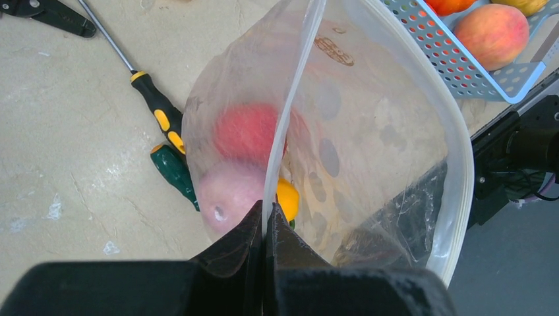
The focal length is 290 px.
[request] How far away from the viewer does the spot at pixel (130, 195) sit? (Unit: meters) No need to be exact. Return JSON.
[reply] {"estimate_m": 0.32}
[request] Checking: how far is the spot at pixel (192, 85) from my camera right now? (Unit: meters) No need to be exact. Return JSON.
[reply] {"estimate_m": 0.32}
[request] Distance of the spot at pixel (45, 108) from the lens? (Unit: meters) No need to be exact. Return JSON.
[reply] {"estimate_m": 0.29}
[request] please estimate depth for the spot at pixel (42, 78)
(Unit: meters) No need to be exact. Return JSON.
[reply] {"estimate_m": 0.28}
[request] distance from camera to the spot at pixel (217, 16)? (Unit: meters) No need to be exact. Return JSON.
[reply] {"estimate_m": 0.31}
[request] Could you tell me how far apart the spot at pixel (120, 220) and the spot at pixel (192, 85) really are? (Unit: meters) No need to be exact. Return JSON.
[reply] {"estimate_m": 0.17}
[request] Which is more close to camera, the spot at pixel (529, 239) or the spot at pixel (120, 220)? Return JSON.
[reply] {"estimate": "spot at pixel (120, 220)"}
